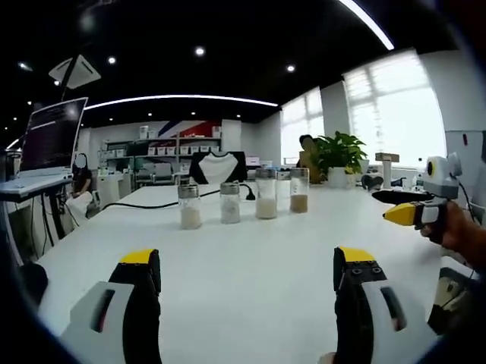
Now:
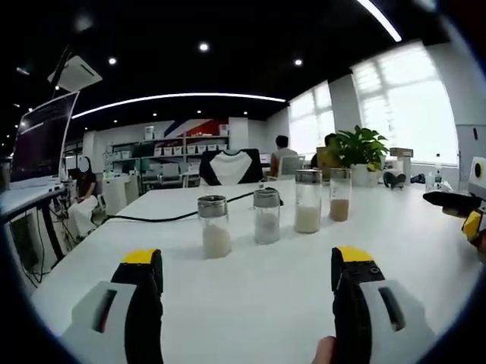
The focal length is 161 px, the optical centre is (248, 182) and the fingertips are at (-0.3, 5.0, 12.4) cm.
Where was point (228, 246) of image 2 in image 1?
[199, 222]
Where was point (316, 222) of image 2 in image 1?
[273, 211]
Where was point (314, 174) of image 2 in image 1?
[270, 171]
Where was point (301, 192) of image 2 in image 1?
[258, 187]
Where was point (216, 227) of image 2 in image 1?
[192, 209]
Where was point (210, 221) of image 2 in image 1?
[187, 204]
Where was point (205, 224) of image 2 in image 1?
[183, 205]
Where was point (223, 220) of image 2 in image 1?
[196, 201]
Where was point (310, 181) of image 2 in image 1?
[266, 177]
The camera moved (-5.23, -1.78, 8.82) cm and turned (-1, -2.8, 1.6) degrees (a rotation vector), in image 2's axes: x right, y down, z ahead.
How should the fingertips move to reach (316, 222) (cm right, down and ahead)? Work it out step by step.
Match in image 1: (273, 211)
Lens distortion: too large to triangulate
Depth ≈ 28.5 cm
Right of the camera ≈ 13.2 cm
Down from the camera ≈ 7.7 cm
Offset = (right, down, depth) − fingertips = (13.2, 7.7, 28.5) − (-0.3, 5.0, 12.4) = (13.5, 2.7, 16.1) cm
Would the fingertips close on that exact spot? no
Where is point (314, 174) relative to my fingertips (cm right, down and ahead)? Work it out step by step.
Match in image 1: (270, 171)
Lens distortion: too large to triangulate
Depth ≈ 27.8 cm
Right of the camera ≈ 12.2 cm
Down from the camera ≈ -1.5 cm
Offset = (right, down, depth) − fingertips = (12.2, -1.5, 27.8) − (-0.3, 5.0, 12.4) = (12.5, -6.5, 15.4) cm
Would the fingertips close on that exact spot? no
